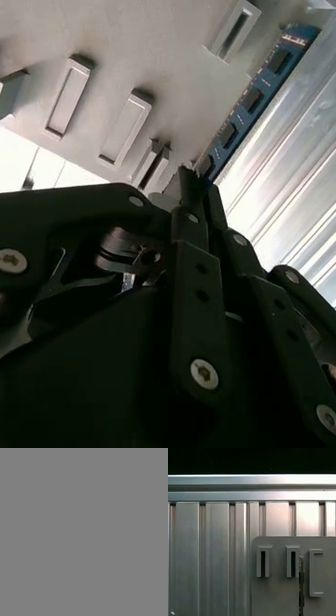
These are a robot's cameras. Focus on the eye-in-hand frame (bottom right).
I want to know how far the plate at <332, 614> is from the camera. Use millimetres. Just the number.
278
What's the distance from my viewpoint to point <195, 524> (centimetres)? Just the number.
32
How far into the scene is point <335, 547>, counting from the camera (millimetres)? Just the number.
282
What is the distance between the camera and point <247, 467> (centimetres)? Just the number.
115
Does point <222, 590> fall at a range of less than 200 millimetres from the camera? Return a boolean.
False
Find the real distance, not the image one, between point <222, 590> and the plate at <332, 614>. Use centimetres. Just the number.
15
